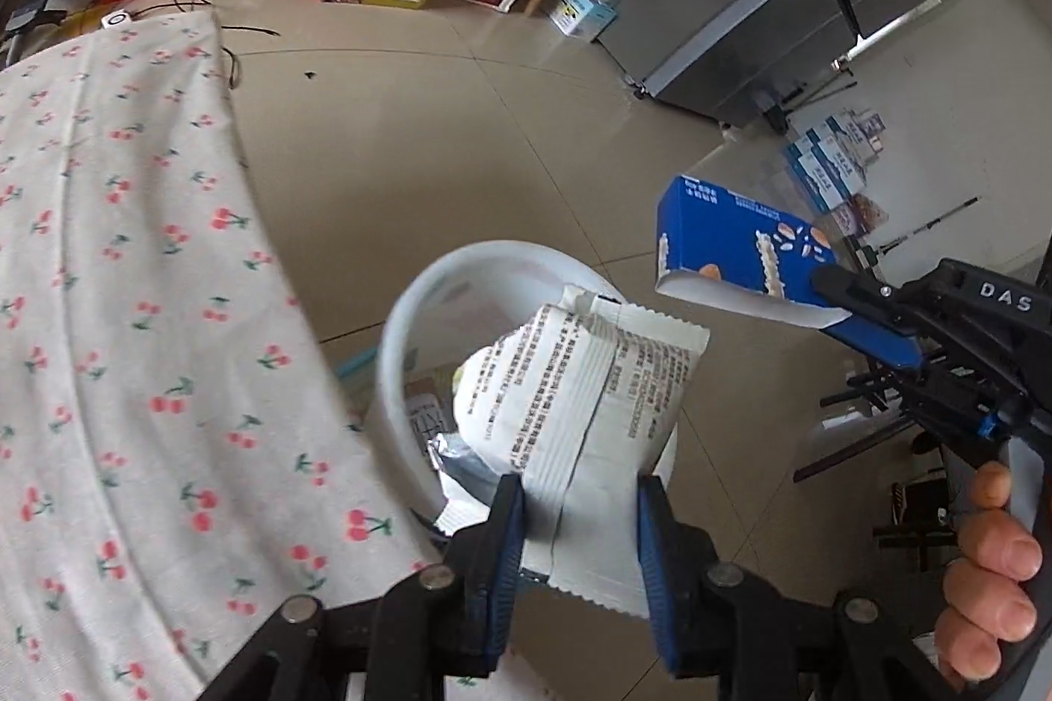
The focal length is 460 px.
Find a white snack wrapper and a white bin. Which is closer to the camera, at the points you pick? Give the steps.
White snack wrapper: pixel (574, 402), depth: about 12.4 cm
White bin: pixel (479, 291), depth: about 28.7 cm
Compare the depths: 12.4 < 28.7
Answer: white snack wrapper
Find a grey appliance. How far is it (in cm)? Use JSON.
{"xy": [740, 14], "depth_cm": 95.9}
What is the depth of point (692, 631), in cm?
6.8
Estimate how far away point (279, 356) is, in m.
0.155
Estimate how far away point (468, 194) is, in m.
0.680
